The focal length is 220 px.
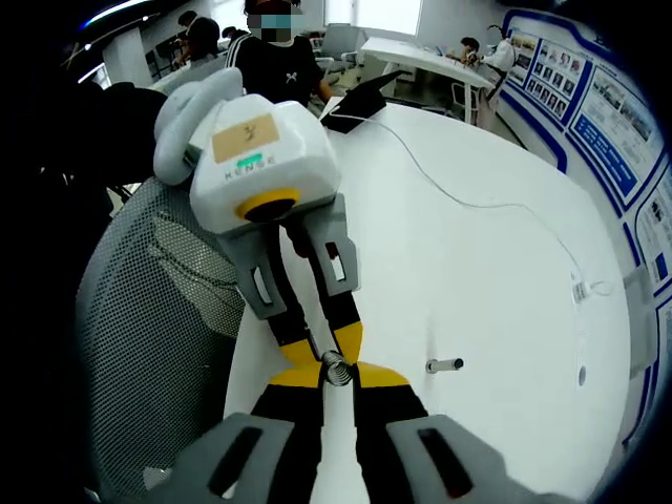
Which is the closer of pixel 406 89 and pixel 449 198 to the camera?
pixel 449 198

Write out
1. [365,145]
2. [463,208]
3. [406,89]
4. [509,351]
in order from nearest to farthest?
[509,351], [463,208], [365,145], [406,89]

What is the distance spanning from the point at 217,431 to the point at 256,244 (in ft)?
0.35

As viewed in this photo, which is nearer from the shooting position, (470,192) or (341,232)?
(341,232)

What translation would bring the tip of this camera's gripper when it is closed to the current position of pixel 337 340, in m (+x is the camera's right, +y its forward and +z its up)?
(-0.006, 0.021, 0.006)

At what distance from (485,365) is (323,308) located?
0.744 feet

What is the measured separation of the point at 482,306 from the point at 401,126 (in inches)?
16.81

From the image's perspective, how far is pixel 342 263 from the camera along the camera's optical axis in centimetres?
14.0

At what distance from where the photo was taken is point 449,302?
25.0 centimetres

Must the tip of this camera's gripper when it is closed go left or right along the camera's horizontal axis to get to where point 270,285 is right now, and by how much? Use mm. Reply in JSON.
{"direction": "left", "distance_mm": 49}

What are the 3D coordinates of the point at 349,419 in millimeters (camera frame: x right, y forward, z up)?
(9, 187, -166)

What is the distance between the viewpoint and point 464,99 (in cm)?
139.6

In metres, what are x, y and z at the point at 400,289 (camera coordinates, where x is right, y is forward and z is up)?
(0.072, 0.257, -0.036)

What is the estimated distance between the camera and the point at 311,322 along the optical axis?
23.6 centimetres

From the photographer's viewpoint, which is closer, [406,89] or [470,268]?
[470,268]

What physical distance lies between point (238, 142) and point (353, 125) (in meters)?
0.43

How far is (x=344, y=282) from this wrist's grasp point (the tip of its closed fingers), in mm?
49

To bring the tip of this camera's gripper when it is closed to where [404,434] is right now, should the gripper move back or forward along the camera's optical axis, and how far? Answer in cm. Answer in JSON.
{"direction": "back", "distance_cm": 7.9}

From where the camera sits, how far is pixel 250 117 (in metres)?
0.08

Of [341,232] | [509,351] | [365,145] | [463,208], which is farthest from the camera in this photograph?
[365,145]

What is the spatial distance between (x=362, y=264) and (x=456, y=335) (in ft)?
0.48

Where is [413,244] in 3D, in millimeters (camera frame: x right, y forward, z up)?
(98, 287, 21)

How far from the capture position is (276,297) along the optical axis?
0.455ft

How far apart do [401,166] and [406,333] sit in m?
0.29

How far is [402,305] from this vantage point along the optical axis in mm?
248

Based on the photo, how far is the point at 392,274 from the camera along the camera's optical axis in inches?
10.46

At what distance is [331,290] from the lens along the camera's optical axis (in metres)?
0.14
